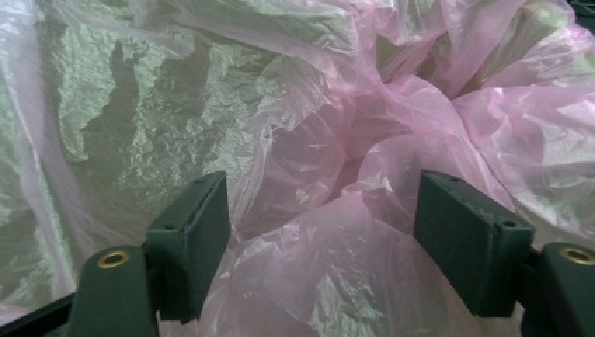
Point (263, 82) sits 130 millimetres from the camera.
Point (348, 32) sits 117 millimetres from the camera.
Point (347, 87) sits 127 millimetres from the camera.
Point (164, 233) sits 64 millimetres from the camera.
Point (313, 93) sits 127 millimetres from the camera.
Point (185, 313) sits 67 millimetres from the camera.
